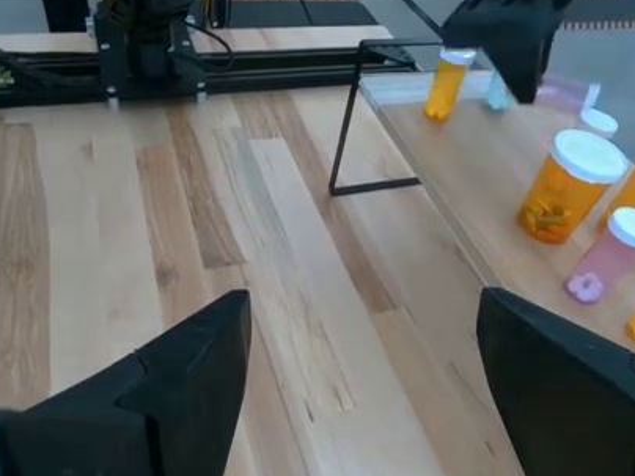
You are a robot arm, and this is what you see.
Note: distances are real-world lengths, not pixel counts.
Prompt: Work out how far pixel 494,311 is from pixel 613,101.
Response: 317.4 centimeters

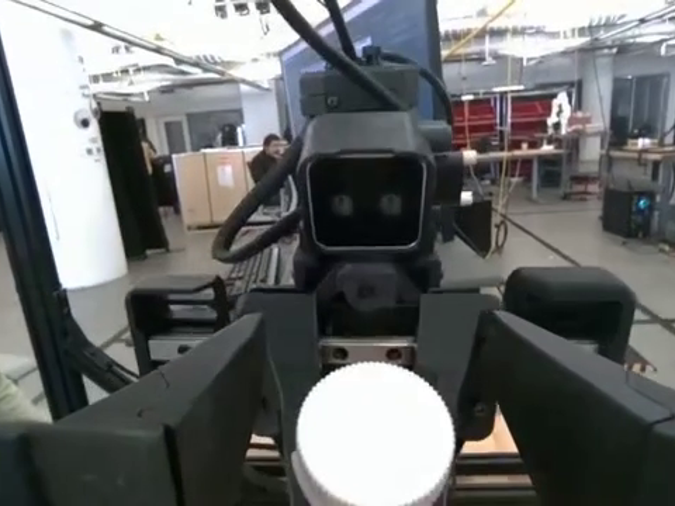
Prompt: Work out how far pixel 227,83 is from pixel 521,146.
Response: 353.2 centimeters

